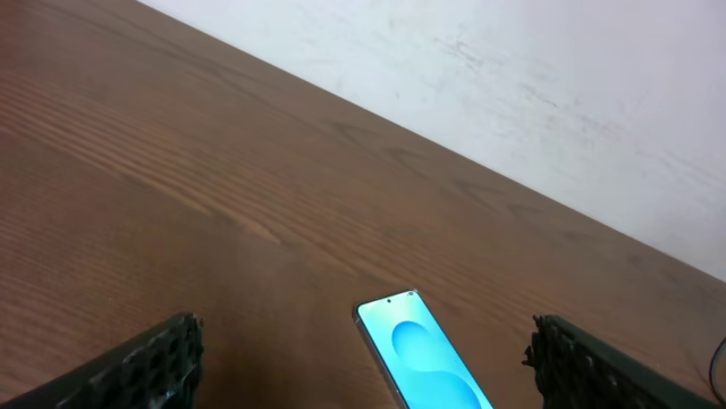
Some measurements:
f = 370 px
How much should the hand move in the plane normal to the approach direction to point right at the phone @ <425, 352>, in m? right 0.046m, down 0.154m
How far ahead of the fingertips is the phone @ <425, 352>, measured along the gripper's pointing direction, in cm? 13.3cm
